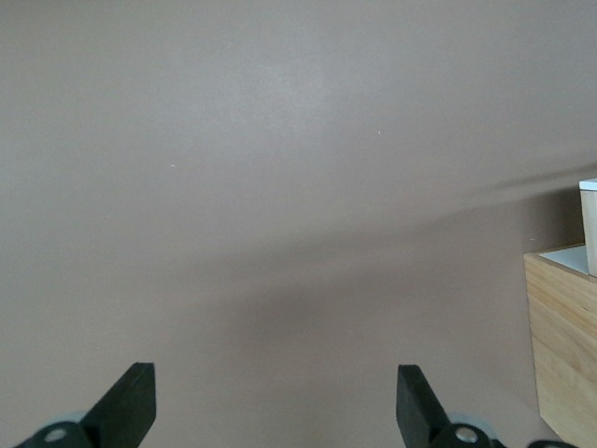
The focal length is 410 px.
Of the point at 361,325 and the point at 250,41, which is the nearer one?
the point at 250,41

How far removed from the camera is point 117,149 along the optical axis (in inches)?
21.41

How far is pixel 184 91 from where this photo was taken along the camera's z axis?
1.744ft

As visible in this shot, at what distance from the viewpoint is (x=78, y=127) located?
21.20 inches

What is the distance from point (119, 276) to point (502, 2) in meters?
0.627

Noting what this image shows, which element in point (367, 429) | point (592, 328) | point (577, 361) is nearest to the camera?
point (592, 328)

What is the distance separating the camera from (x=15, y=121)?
21.13 inches

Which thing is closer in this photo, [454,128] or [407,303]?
[454,128]

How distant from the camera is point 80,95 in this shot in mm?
531

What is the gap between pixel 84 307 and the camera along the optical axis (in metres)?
0.582

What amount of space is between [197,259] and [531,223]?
18.45 inches

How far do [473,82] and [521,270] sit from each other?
0.888 feet

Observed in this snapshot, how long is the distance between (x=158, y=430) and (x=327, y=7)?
639 mm

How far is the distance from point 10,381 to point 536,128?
2.697ft

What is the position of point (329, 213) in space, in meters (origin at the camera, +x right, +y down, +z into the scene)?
(0.043, -0.014, 0.562)

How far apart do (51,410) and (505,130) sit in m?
0.759

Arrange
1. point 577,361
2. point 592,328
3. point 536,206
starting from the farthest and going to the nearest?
point 536,206 → point 577,361 → point 592,328

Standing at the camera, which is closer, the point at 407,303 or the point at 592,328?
the point at 592,328

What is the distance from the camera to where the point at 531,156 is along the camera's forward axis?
1.807 feet

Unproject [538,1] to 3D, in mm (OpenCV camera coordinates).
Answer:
(308, -287, 516)

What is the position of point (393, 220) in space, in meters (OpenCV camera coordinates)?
(0.131, -0.005, 0.564)

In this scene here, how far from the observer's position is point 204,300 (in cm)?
58.3

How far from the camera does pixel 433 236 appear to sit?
569 millimetres
